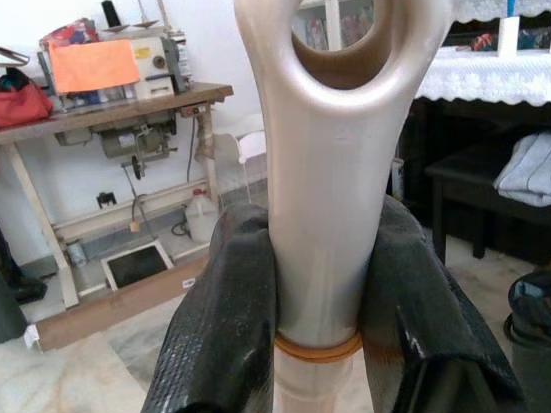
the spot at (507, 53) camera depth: 101.1 cm
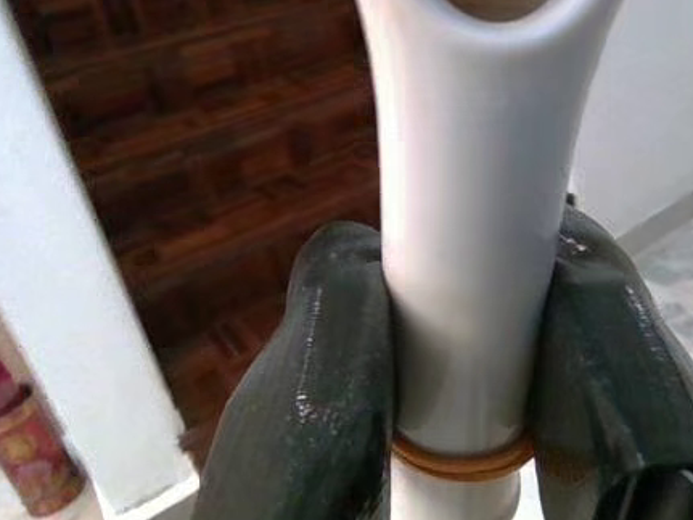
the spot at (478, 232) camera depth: 6.8 cm
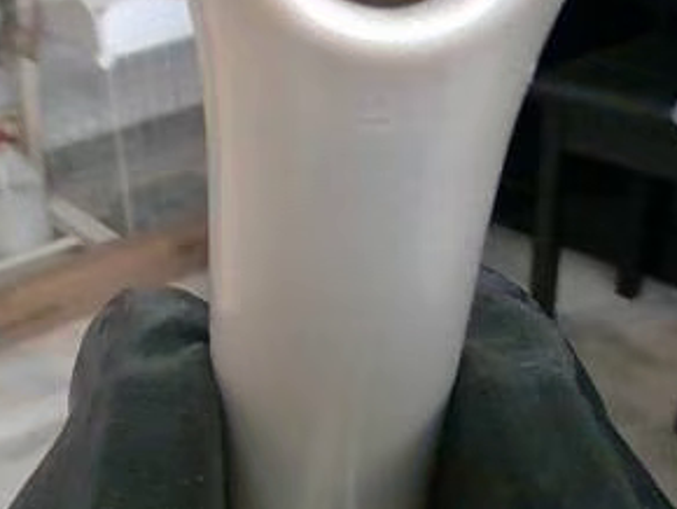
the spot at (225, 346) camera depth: 7.5 cm
